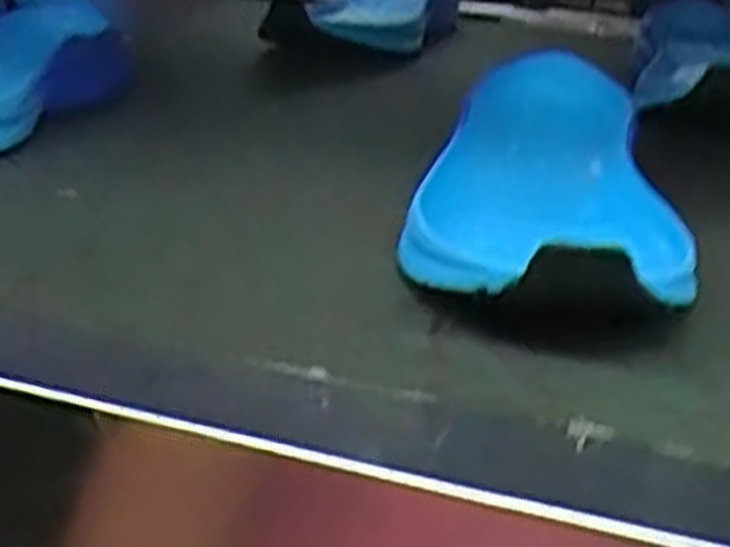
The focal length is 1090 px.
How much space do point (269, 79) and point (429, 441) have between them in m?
0.494

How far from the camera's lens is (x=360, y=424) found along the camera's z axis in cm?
27.2

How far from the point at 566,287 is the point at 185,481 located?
289 millimetres

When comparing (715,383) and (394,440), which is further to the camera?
(715,383)

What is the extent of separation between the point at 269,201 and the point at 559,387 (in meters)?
0.480

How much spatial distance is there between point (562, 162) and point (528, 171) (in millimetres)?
19

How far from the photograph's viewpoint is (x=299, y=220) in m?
0.771

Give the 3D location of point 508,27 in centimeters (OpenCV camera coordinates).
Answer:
(12.4, -21.3, 96.1)

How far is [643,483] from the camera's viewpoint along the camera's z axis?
255 mm

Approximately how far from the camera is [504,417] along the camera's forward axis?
282mm

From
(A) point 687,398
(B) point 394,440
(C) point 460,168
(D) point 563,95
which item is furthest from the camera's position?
(D) point 563,95

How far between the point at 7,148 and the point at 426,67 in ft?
1.121

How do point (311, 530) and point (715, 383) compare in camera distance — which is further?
point (311, 530)

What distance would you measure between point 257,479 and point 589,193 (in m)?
0.231

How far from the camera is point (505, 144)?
0.442 m

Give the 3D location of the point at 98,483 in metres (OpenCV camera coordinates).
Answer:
(-0.139, 0.109, 0.560)

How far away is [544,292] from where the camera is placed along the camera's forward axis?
0.315 m

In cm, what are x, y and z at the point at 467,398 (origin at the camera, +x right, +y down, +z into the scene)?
(2.8, 3.4, 29.4)

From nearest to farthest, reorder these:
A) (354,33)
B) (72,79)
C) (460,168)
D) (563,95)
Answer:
1. (460,168)
2. (563,95)
3. (72,79)
4. (354,33)

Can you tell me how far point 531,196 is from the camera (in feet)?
1.383

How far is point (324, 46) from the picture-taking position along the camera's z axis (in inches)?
29.19

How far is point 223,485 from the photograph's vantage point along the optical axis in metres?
0.550

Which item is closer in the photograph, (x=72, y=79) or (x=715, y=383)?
(x=715, y=383)
